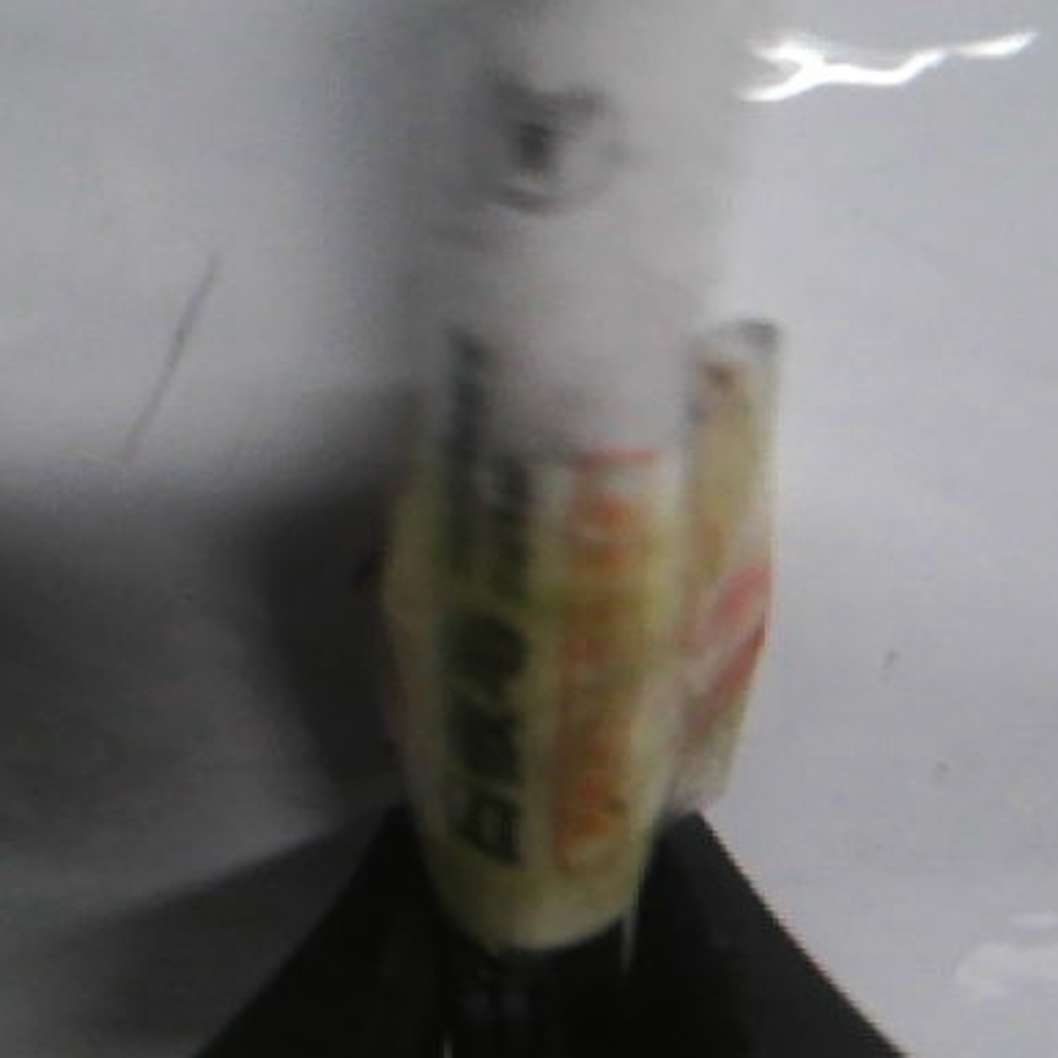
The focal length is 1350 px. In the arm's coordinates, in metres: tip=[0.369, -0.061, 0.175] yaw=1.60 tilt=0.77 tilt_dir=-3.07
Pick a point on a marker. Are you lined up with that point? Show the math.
Marker: pixel (585, 612)
Where the gripper would land if lowered straight down: (540, 910)
Error right in the picture ~ 0.002 m
Error up in the picture ~ 0.010 m
Picture right, in the arm's axes = (cos(yaw), sin(yaw)) = (cos(1.60), sin(1.60)) = (-0.029, 1.000)
Picture up, in the arm's axes = (-sin(yaw), cos(yaw)) = (-1.000, -0.029)
Move = error right * picture right + error up * picture up = 0.002 * (-0.029, 1.000) + 0.010 * (-1.000, -0.029) = (-0.010, 0.002) m
Goal = tip + move = (0.369, -0.061) + (-0.010, 0.002) = (0.359, -0.059) m
Length of the move = sqrt((-0.010)**2 + 0.002**2) = 0.010 m
Lined up (within 0.02 m)? 0.010 < 0.02, so yes
